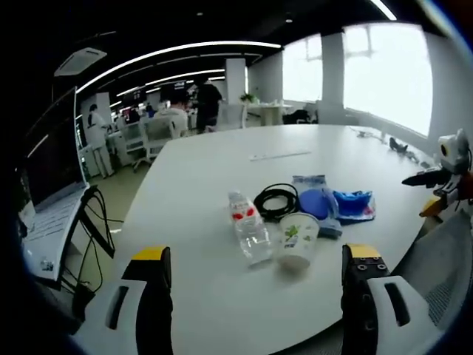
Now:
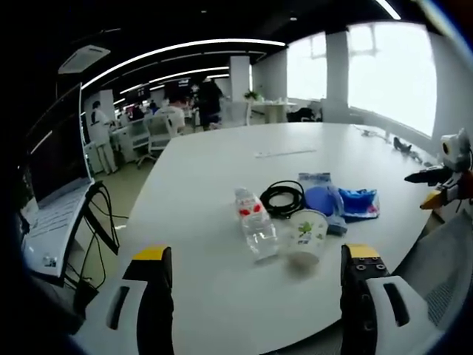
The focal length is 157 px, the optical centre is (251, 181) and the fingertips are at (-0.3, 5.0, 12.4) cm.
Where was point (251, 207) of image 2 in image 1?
[244, 211]
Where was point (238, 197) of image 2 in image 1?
[231, 200]
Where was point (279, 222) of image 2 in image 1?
[273, 225]
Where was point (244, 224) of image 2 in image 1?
[237, 228]
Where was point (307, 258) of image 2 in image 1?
[297, 261]
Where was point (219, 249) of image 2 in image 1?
[213, 253]
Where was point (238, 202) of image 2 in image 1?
[231, 206]
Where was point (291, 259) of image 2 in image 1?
[281, 263]
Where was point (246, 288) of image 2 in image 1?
[239, 292]
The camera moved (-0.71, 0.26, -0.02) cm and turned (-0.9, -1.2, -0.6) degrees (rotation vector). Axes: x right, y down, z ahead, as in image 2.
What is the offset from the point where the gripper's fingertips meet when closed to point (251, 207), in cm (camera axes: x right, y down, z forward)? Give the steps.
Match in image 1: (244, 211)
Lens distortion: small
With the camera's turn undone = (244, 211) rotated by (0.9, 1.2, 0.6) degrees = (247, 208)
Parallax in x = 247 − 251 = -4 px, too small to triangulate
Estimated depth ≈ 28.9 cm
Right of the camera ≈ -0.1 cm
Down from the camera ≈ 4.9 cm
From the fingertips = (right, down, depth) − fingertips = (-0.1, 4.9, 28.9) − (-0.3, 5.0, 12.4) = (0.2, -0.1, 16.5) cm
Would the fingertips close on that exact spot? no
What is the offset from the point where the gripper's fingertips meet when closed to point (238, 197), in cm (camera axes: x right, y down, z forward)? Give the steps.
Match in image 1: (231, 200)
Lens distortion: small
With the camera's turn undone = (231, 200) rotated by (0.9, 1.2, 0.6) degrees = (234, 197)
Parallax in x = 234 − 238 = -4 px, too small to triangulate
Estimated depth ≈ 33.4 cm
Right of the camera = (x − centre x) × depth / focal length = (238 − 251) × 33.4 / 157 = -2.8 cm
Down from the camera = (y − centre y) × depth / focal length = (197 − 181) × 33.4 / 157 = 3.4 cm
From the fingertips = (right, down, depth) − fingertips = (-2.8, 3.4, 33.4) − (-0.3, 5.0, 12.4) = (-2.5, -1.6, 21.0) cm
Would the fingertips close on that exact spot? no
